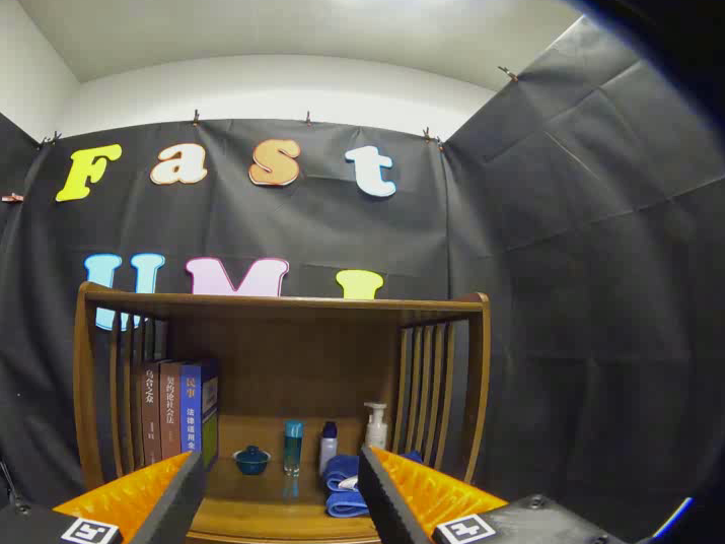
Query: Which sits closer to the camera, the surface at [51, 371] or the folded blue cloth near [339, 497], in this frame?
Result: folded blue cloth near [339, 497]
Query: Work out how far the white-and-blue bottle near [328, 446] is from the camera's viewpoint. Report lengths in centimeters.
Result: 56.8
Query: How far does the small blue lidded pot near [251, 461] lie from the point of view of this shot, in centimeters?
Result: 51.0
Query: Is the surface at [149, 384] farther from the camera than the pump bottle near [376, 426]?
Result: no
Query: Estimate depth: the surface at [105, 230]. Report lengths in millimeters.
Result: 1013
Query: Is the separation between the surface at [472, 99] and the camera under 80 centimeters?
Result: no
